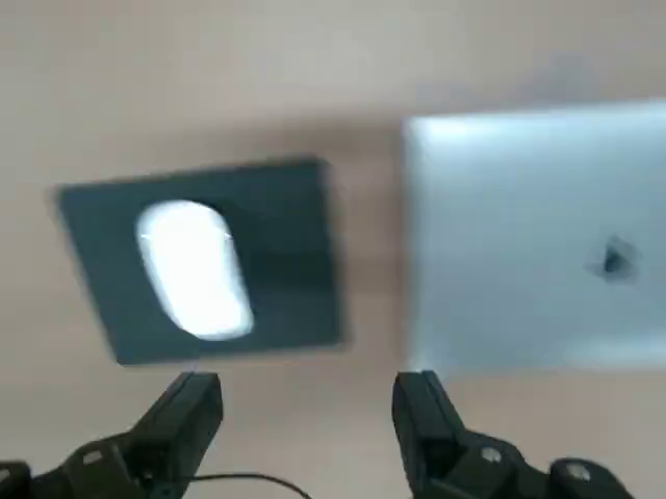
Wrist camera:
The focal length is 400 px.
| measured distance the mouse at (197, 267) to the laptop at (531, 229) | 249 mm |
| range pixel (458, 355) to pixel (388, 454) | 131 mm |
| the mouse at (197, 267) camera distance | 299 mm |
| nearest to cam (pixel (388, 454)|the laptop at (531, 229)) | the laptop at (531, 229) |
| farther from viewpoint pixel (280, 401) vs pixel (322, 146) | pixel (280, 401) |
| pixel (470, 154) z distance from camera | 278 mm |
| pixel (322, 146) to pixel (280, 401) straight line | 228 mm |
